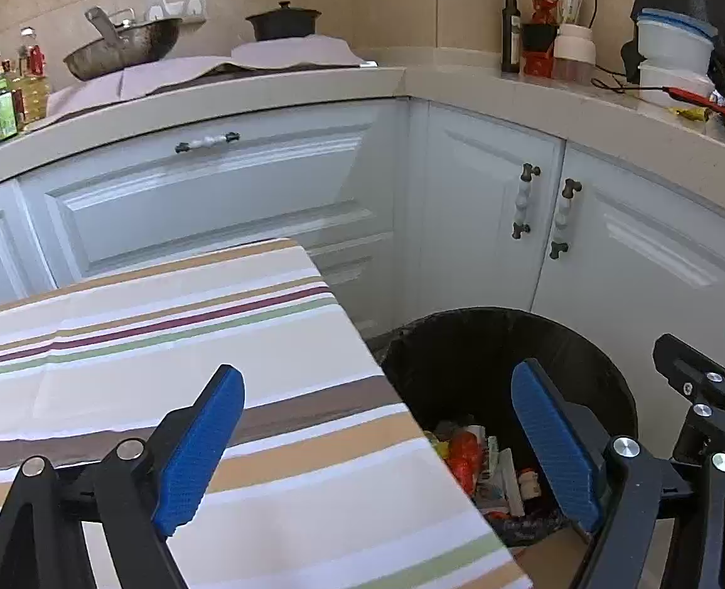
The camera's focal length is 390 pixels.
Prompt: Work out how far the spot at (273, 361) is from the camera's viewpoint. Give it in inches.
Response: 11

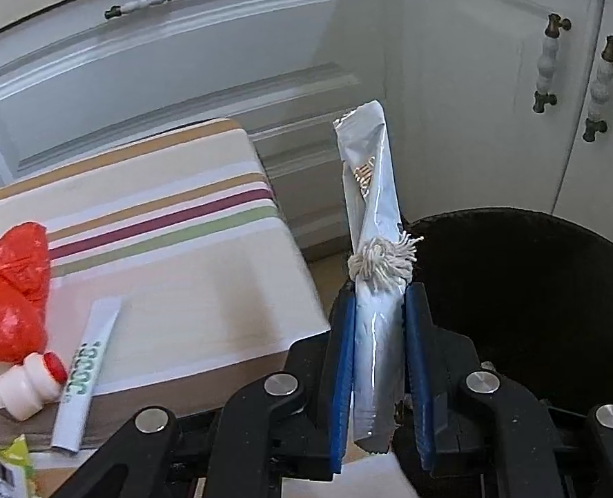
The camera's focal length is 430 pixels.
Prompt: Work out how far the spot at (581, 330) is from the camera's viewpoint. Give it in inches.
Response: 13

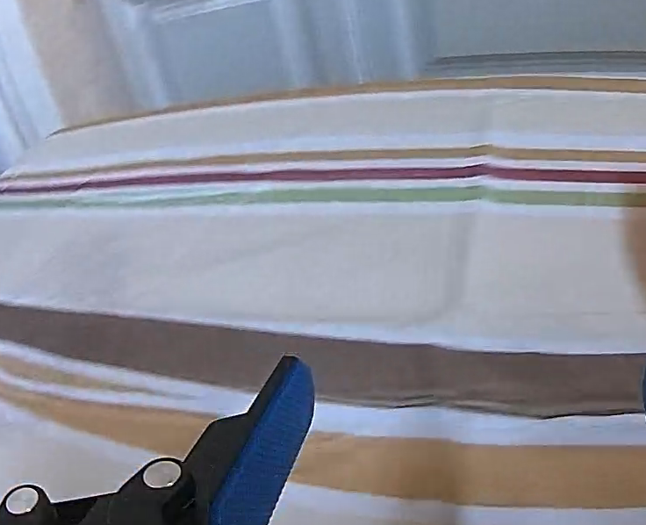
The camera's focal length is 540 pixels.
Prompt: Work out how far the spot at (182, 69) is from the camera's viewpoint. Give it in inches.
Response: 29

